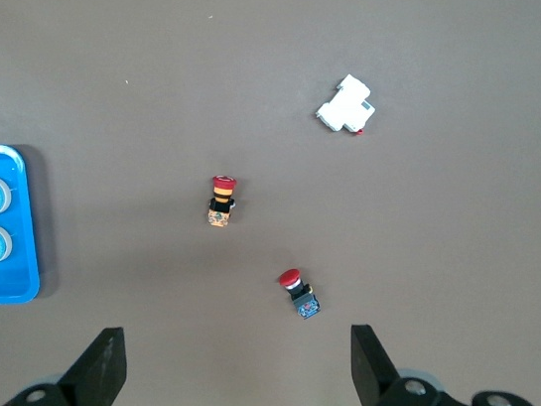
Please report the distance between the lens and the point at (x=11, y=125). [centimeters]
approx. 61.2 centimeters

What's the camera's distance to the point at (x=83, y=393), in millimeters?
approx. 116 millimeters

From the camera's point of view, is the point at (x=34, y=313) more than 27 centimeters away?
yes

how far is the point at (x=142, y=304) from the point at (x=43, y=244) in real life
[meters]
approx. 0.198 meters

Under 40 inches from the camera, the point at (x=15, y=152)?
yes

